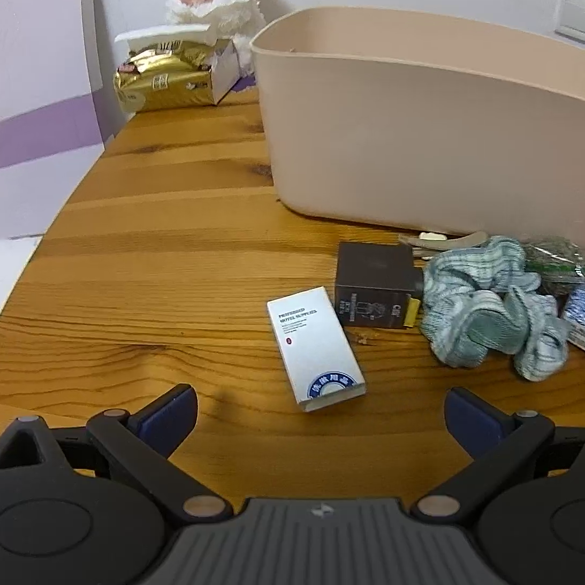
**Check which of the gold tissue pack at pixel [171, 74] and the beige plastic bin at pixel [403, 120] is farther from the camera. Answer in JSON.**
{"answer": "gold tissue pack"}

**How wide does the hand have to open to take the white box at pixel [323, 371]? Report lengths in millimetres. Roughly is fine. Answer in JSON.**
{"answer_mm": 32}

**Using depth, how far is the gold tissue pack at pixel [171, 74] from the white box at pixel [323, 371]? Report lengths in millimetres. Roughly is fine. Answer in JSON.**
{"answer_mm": 406}

